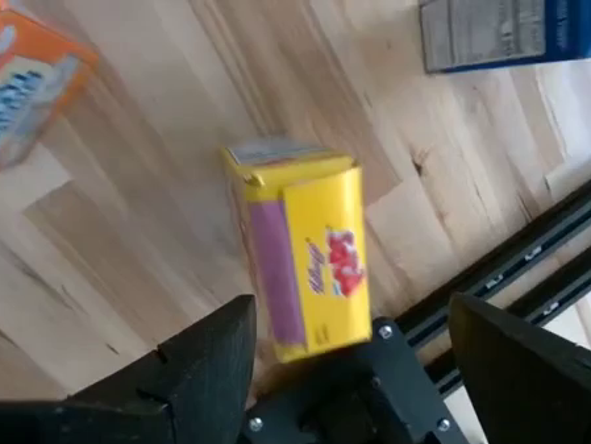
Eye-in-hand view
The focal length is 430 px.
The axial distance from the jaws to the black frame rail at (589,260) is 21.6 centimetres.
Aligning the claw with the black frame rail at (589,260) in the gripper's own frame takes 20.6 centimetres to the right and 8.0 centimetres down.
